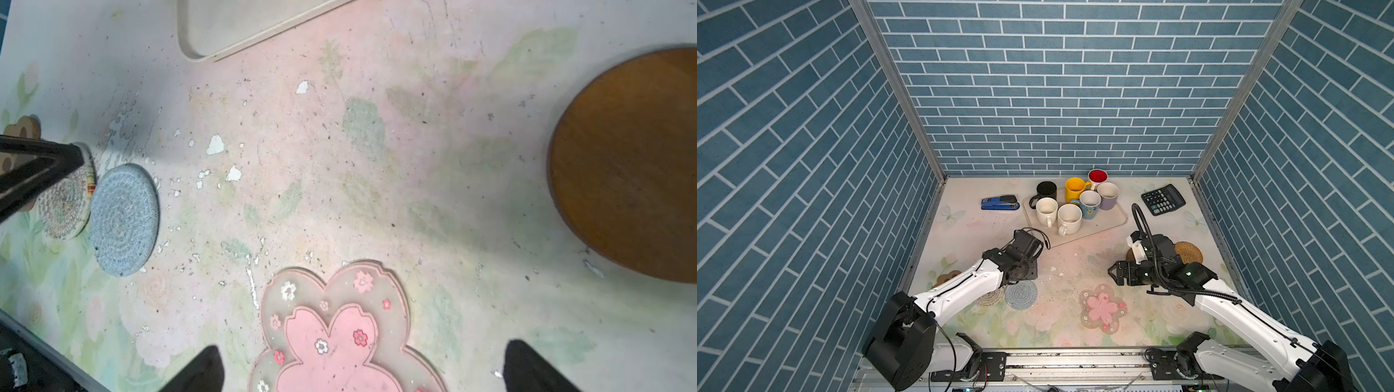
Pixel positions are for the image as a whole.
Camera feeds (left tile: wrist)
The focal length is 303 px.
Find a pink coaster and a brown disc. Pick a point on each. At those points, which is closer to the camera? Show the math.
Pink coaster: pixel (338, 361), depth ≈ 21.6 cm
Brown disc: pixel (672, 165), depth ≈ 15.1 cm
Compare the depths: 15.1 < 21.6
Closer: brown disc
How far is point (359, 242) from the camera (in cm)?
21.9
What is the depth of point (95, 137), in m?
0.352
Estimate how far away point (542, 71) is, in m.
0.185
